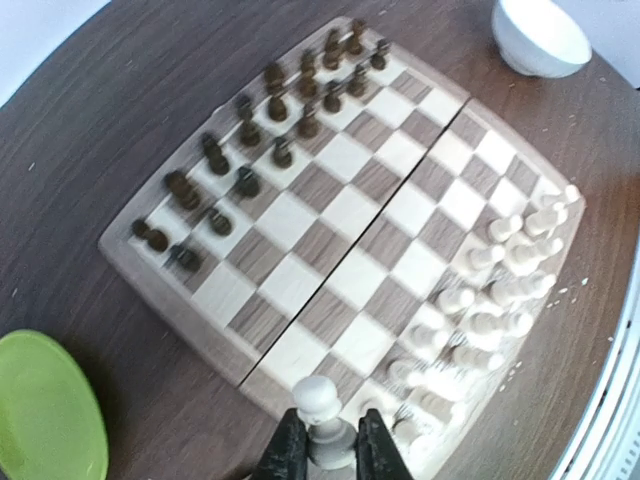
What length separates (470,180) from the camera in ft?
0.770

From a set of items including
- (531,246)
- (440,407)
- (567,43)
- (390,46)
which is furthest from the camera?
(567,43)

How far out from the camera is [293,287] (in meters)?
0.207

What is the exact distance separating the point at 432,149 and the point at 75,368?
0.311m

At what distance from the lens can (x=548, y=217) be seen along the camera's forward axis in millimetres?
205

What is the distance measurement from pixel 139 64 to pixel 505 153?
0.353m

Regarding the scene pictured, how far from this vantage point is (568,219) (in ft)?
0.779

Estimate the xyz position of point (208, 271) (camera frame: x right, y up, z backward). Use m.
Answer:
(-0.076, -0.014, -0.204)

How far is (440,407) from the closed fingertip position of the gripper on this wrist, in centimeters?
11.0

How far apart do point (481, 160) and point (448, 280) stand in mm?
102

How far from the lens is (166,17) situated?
28.5cm

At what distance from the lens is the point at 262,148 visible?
22.7 centimetres

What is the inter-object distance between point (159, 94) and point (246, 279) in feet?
0.653

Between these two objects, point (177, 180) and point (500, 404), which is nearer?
point (177, 180)

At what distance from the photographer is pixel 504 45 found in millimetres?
276

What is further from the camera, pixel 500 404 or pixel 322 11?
pixel 322 11

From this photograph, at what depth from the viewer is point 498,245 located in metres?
0.226

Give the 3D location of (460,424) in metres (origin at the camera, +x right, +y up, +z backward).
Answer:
(0.089, -0.118, -0.195)

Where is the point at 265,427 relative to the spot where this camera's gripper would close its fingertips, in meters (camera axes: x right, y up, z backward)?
(-0.045, -0.070, -0.115)

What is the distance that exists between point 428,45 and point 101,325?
39.7 centimetres

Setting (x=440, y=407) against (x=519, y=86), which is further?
(x=519, y=86)

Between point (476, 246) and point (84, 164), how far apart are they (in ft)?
1.085

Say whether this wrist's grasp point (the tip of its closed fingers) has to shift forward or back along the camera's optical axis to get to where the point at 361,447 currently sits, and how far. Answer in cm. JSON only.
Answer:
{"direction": "back", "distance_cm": 2.1}

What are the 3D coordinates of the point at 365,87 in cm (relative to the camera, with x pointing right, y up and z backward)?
(2.8, 12.4, -23.8)

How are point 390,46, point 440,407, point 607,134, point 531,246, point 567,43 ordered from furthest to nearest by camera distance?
1. point 607,134
2. point 567,43
3. point 390,46
4. point 531,246
5. point 440,407

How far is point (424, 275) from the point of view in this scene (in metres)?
0.215

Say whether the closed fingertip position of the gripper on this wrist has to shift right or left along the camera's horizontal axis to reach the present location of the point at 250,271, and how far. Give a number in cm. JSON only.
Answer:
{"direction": "left", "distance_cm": 5.0}
